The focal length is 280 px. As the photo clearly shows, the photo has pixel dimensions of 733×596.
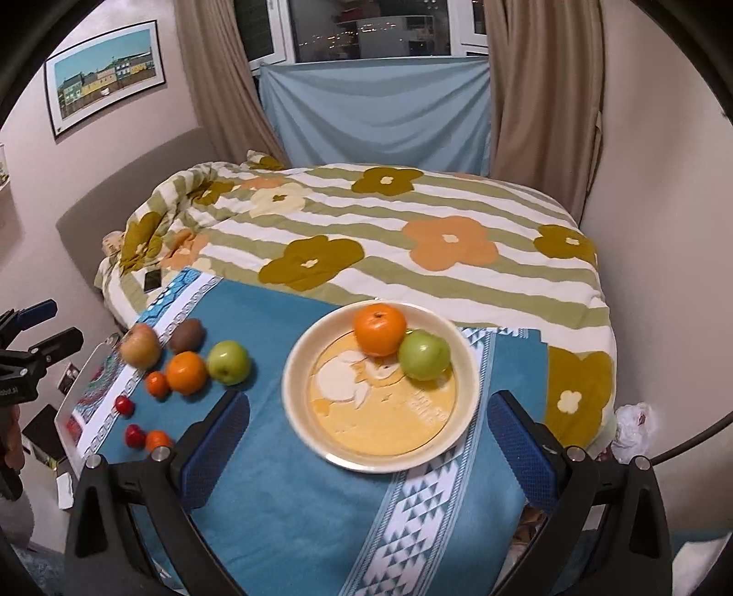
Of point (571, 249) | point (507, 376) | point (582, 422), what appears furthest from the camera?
point (571, 249)

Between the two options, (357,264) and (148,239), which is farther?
(148,239)

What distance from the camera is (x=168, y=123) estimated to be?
1060 mm

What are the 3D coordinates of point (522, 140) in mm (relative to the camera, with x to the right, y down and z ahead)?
(687, -766, 926)

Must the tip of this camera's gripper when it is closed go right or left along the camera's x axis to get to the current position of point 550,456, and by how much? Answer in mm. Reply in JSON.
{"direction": "right", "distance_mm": 53}

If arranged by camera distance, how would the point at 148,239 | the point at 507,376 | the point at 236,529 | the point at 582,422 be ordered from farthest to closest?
the point at 148,239 → the point at 582,422 → the point at 507,376 → the point at 236,529

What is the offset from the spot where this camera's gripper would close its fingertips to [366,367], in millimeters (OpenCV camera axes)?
(-2, 24, 186)

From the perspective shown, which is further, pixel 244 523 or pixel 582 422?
pixel 582 422

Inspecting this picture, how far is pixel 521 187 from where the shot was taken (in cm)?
99.6

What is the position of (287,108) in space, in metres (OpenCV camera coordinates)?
(-0.472, -1.206, 1.287)

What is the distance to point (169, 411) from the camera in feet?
0.96

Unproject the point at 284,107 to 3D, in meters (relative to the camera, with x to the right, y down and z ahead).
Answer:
(-0.486, -1.214, 1.283)

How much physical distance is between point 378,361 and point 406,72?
4.693 ft

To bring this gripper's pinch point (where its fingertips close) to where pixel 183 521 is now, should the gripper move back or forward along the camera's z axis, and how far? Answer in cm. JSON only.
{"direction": "back", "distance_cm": 9.0}

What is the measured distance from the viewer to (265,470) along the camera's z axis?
24.6 centimetres

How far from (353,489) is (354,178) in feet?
3.80

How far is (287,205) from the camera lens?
3.337ft

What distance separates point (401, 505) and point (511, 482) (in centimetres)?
10.7

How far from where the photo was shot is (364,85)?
110.6 cm

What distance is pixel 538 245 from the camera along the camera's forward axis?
0.73 metres

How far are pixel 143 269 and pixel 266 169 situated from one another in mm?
957

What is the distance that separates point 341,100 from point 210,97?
86.9cm

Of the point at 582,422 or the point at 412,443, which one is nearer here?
the point at 412,443

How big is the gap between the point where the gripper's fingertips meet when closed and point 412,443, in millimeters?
156

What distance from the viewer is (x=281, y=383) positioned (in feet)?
1.04

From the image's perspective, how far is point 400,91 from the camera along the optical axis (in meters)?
1.09

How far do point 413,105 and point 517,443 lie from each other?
1.53m
